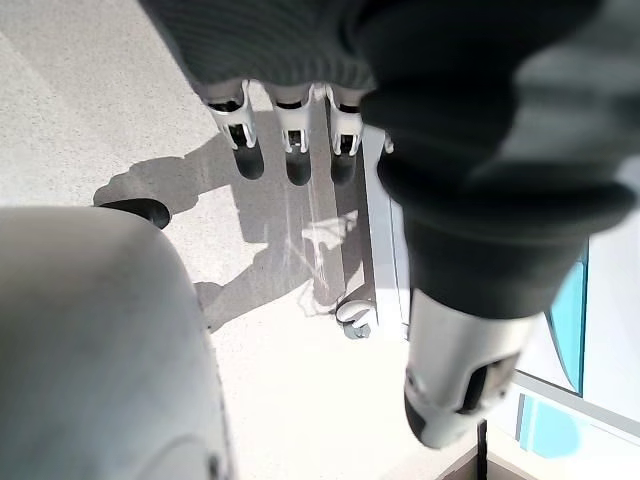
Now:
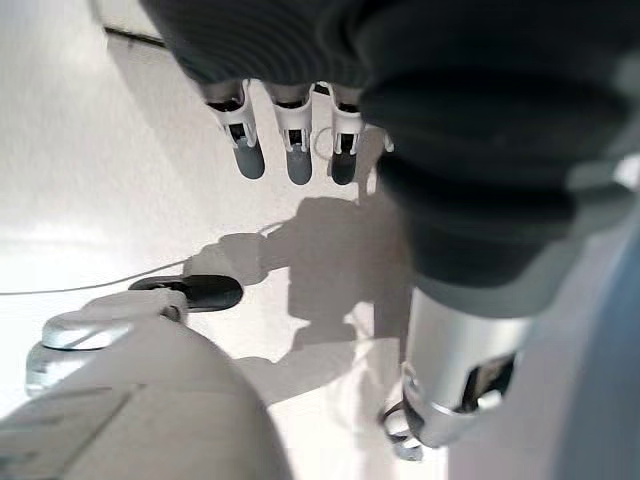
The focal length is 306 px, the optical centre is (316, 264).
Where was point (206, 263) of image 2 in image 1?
[121, 190]
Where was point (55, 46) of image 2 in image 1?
out of view
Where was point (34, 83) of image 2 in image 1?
out of view
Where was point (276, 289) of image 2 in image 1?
[207, 211]
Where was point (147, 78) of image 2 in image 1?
out of view
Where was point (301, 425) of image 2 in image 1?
[260, 332]
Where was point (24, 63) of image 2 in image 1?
out of view
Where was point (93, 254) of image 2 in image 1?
out of view
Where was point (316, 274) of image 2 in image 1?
[246, 188]
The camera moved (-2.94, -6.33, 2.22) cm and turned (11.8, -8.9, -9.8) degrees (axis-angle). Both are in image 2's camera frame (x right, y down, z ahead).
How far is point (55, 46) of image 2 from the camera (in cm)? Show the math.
Same point in image 1: out of view, so can't triangulate
Depth ≈ 56.3 cm
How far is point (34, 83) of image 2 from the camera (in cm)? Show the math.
Same point in image 1: out of view, so can't triangulate
Depth ≈ 55.8 cm
